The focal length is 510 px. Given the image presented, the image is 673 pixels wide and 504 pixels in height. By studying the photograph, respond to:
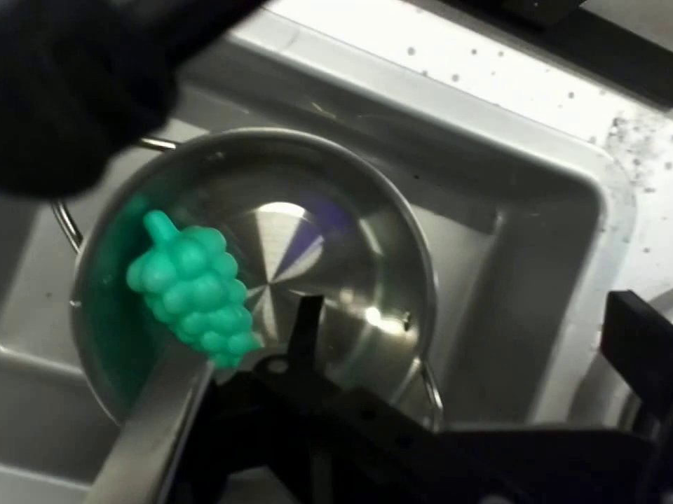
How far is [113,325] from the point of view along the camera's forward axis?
177mm

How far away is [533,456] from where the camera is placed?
0.09m

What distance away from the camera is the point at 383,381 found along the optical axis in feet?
0.63

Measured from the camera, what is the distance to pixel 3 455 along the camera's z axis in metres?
0.19

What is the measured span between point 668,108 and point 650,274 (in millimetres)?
712

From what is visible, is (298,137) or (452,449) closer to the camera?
(452,449)

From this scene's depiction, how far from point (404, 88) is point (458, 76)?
0.02 meters

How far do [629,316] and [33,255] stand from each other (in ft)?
0.76

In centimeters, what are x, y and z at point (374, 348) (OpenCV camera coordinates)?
(1.5, 3.7, 19.8)

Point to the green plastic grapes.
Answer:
(199, 291)

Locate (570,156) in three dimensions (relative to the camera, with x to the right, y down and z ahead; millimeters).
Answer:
(84, -35, 179)

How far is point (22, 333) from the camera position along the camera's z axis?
0.23m

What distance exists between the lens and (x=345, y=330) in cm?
20.2

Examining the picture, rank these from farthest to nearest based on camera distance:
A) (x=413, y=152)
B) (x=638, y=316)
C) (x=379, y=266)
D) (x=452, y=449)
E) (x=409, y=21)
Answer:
1. (x=413, y=152)
2. (x=379, y=266)
3. (x=409, y=21)
4. (x=638, y=316)
5. (x=452, y=449)

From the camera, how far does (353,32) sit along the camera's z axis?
0.17m

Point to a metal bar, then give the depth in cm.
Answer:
(151, 435), 9.5 cm

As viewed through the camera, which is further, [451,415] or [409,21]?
[451,415]

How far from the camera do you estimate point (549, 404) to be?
184 mm

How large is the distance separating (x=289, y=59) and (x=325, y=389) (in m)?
0.11

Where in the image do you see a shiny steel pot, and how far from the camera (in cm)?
(378, 223), 19.0 cm
